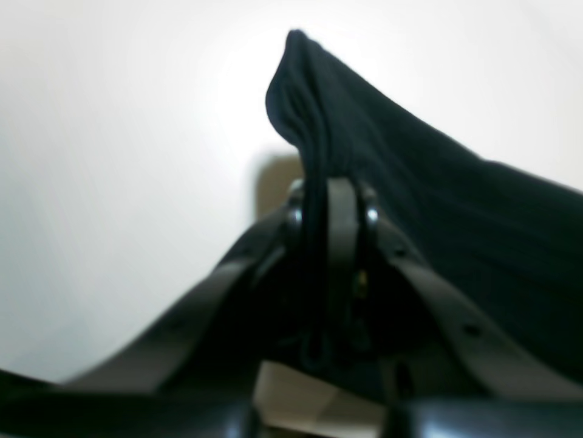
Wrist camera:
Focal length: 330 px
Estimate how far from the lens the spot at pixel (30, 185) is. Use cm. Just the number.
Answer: 21.8
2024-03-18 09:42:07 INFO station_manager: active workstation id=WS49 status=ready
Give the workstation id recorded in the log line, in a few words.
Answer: WS49
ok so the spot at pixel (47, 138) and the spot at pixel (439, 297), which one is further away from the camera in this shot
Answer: spot at pixel (47, 138)
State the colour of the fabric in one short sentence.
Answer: The fabric is black.
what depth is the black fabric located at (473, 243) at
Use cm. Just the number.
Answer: 22.1
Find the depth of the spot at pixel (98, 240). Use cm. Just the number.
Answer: 21.4
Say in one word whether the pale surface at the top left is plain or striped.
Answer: Plain
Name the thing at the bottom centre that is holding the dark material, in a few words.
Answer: A dark gripper
